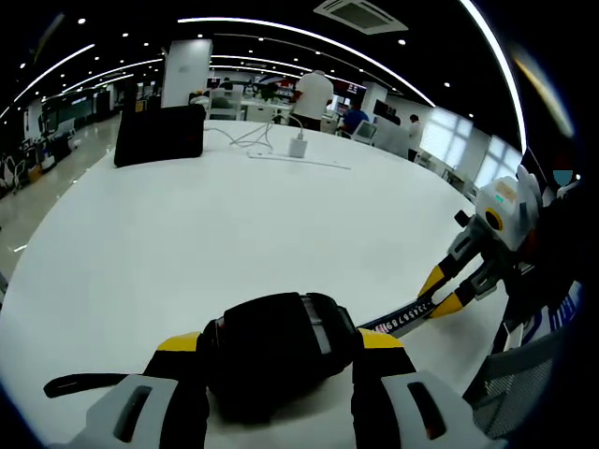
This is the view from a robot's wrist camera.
Answer this for the image: the spot at pixel (339,403) closer to the camera than the spot at pixel (144,253)? Answer: yes
Check if the spot at pixel (315,182) is closer to camera than the spot at pixel (284,282). Answer: no
Which sits closer to the camera, the spot at pixel (121,237) or the spot at pixel (398,158), in this frame? Answer: spot at pixel (121,237)
Quick one: depth of the spot at pixel (220,95), in inches? Leave out the unit. Answer: 87.0
Taking depth into account, what's the distance between the spot at pixel (121,237) and the spot at pixel (339,403), in inches? Leave out the unit. Answer: 11.1
In the actual world, the spot at pixel (284,282) is how far from the spot at pixel (220,95), in inches? Leave out the unit. Answer: 119.8
